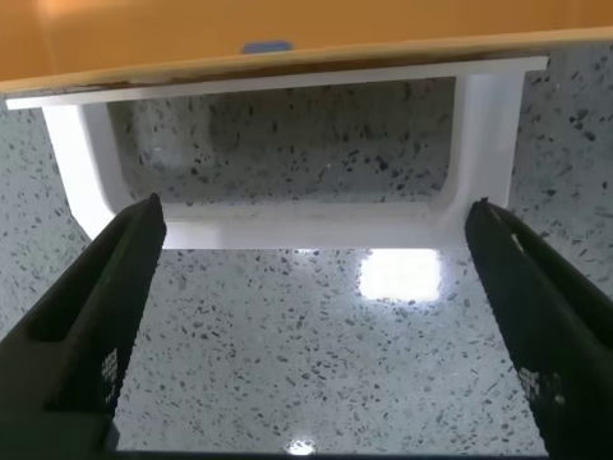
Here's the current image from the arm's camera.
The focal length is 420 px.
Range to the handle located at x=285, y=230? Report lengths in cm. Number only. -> 13.6
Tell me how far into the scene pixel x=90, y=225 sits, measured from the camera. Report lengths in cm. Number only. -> 14.4
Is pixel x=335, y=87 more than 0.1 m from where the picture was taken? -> yes
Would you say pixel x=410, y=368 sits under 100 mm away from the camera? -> no
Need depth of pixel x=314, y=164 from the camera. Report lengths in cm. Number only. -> 16.4
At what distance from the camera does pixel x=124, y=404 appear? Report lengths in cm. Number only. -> 21.9
